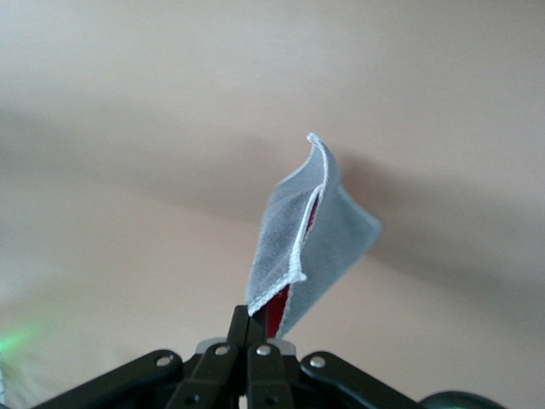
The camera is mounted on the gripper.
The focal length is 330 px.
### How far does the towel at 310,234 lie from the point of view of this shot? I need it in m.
around 0.179 meters

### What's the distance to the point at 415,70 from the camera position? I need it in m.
around 0.370 meters

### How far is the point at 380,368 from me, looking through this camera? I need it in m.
around 0.480 meters

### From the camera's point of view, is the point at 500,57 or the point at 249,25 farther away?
the point at 249,25

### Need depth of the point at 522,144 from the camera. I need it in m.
around 0.359 meters

